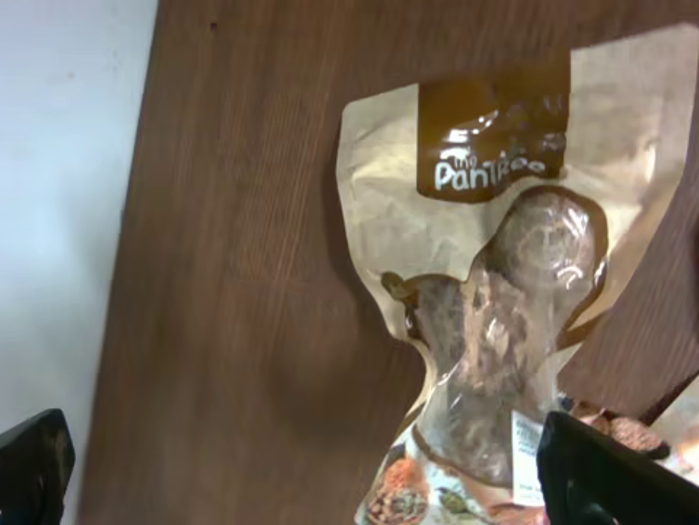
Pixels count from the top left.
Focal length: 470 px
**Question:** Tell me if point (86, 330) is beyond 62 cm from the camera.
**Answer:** no

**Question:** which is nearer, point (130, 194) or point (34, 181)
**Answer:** point (34, 181)

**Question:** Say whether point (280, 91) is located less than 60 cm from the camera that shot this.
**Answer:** yes

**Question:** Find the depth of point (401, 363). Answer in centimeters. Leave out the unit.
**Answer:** 26.3

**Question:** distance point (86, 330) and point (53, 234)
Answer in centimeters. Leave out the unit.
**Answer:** 8.4

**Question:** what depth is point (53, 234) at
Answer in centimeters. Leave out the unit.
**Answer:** 28.9

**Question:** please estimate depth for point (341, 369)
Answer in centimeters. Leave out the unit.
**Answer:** 27.7

